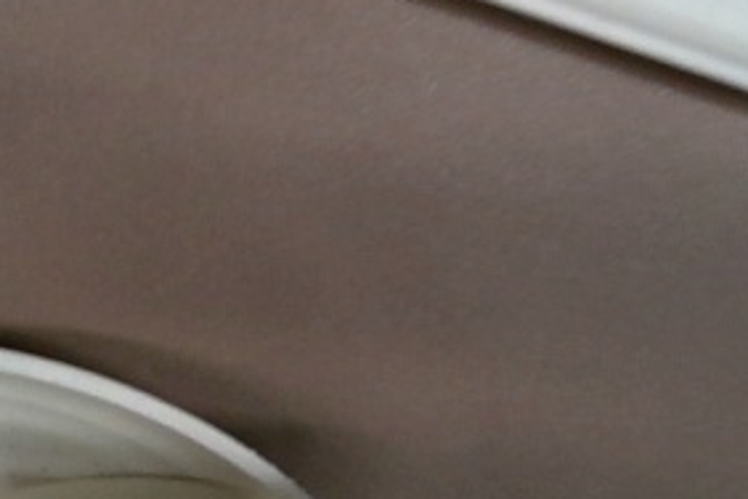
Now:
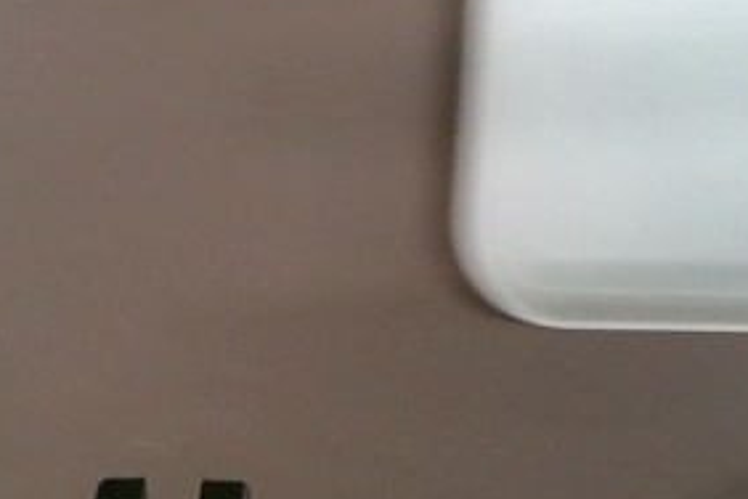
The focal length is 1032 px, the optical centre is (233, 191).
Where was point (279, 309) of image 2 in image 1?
out of view
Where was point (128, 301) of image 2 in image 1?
out of view
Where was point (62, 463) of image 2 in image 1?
out of view
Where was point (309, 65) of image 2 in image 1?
out of view
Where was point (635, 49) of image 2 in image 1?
out of view
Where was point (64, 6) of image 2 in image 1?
out of view
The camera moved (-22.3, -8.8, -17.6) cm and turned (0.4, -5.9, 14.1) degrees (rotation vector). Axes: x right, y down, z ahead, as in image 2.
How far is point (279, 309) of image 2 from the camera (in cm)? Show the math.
Match in image 1: out of view, so can't triangulate
Estimated depth ≈ 33.0 cm
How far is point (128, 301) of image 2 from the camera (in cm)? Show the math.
Match in image 1: out of view, so can't triangulate
Estimated depth ≈ 32.7 cm
